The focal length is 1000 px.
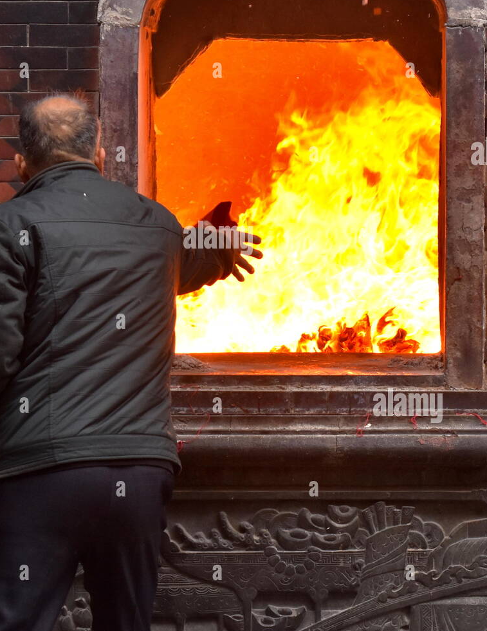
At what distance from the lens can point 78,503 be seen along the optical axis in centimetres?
280

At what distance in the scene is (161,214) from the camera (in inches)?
122

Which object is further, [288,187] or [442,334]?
[288,187]

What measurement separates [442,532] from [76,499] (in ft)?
6.59

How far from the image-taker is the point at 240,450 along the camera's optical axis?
4157mm

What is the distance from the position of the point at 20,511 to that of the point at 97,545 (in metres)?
0.24

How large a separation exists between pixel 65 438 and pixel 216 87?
14.0 ft

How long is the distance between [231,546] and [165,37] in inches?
98.1

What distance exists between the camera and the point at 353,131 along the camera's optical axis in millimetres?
5690

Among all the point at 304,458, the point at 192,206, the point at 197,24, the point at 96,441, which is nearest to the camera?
the point at 96,441

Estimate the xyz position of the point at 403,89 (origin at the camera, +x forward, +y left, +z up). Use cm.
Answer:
(555, -89, 126)

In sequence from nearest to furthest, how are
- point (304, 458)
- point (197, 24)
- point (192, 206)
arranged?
point (304, 458) → point (197, 24) → point (192, 206)

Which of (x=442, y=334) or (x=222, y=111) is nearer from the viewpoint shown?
(x=442, y=334)

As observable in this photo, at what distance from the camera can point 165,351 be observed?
3046 millimetres

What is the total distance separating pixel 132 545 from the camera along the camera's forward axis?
2.90m

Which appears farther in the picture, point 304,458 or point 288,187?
point 288,187

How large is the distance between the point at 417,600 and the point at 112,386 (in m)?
2.06

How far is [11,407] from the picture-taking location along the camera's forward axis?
2845 millimetres

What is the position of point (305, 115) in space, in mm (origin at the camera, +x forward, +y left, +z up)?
(6199, -389, 1243)

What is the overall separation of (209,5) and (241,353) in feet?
5.92

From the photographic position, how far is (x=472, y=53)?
4.26 metres

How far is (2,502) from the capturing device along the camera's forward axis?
2.83m

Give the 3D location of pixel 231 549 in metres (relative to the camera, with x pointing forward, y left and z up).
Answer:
(4.28, 0.05, -0.99)
